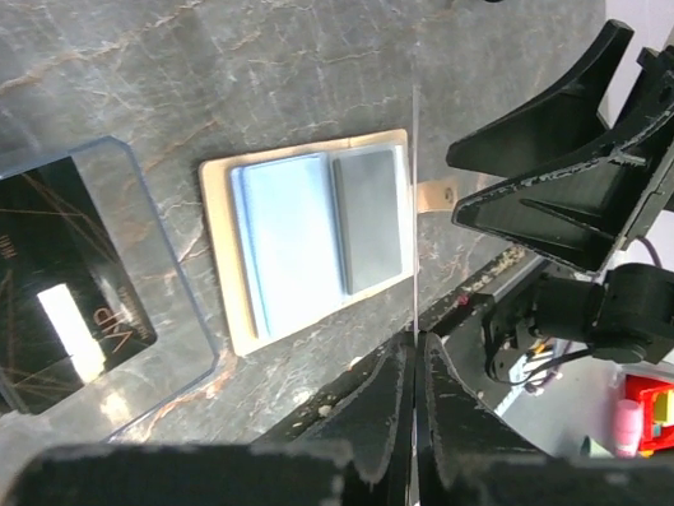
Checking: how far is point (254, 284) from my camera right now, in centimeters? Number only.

30.5

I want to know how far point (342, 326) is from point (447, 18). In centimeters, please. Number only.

24.4

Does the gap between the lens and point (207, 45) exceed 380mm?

no

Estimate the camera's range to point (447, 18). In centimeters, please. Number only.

41.4

